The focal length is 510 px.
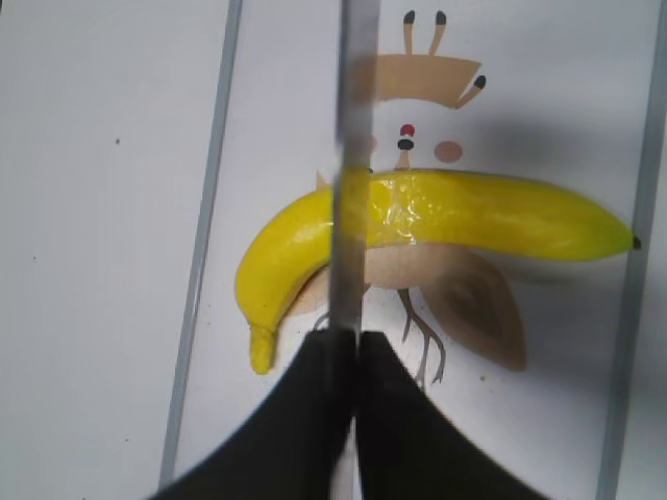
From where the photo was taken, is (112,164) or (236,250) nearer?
(236,250)

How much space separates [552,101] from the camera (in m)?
0.237

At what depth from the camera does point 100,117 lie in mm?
309

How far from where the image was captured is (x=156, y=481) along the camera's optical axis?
0.987ft

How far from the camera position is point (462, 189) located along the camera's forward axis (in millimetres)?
227

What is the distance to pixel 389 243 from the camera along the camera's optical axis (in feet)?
0.753

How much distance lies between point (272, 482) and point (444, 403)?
0.675ft

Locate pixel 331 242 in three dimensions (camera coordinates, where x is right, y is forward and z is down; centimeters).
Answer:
(-0.2, 24.0, 0.4)

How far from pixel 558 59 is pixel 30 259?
0.322 metres

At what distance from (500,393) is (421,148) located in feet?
0.407

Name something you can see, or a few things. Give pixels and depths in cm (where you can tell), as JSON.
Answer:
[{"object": "blade", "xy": [354, 155]}, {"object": "banana", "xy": [490, 214], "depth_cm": 22.2}]

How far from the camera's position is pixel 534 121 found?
239 millimetres

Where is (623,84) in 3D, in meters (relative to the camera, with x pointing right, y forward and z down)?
(0.127, 0.229, -0.066)

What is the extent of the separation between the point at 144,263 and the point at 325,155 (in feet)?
0.417

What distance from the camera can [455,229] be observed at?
224 millimetres

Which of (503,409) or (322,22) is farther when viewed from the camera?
(322,22)

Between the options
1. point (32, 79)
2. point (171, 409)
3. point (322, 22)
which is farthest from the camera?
point (32, 79)

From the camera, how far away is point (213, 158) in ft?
0.939
